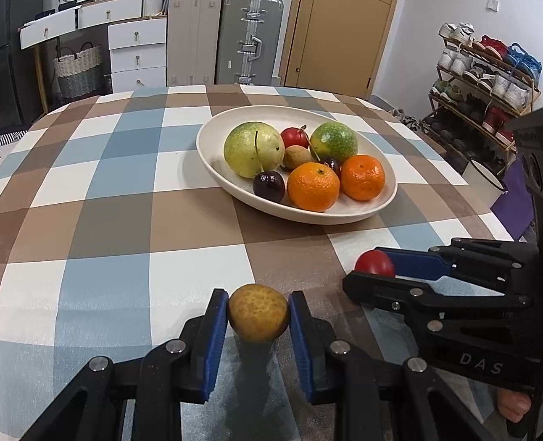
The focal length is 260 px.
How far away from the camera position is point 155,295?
17.2 centimetres

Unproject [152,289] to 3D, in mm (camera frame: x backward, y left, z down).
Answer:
(-174, 89, 51)

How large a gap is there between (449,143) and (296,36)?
1621 millimetres

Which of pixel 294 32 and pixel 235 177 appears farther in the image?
pixel 294 32

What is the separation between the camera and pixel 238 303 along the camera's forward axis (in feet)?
0.352

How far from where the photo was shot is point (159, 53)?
1398mm

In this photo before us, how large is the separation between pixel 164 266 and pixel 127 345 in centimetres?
7.0

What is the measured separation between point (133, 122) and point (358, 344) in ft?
1.345

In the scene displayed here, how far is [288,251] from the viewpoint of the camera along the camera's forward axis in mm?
224

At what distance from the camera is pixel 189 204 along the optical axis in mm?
241

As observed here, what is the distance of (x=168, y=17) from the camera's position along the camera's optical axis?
1210 millimetres

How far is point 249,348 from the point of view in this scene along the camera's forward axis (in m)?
0.159

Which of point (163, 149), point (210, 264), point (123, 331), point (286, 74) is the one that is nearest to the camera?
point (123, 331)

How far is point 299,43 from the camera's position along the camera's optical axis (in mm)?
2020

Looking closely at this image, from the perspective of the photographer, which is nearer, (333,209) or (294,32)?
(333,209)

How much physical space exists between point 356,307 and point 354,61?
2800 millimetres

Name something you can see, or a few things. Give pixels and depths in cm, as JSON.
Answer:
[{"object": "red fruit", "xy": [373, 262], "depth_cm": 16.8}]

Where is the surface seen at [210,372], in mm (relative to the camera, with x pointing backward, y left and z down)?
(-66, 18, 45)
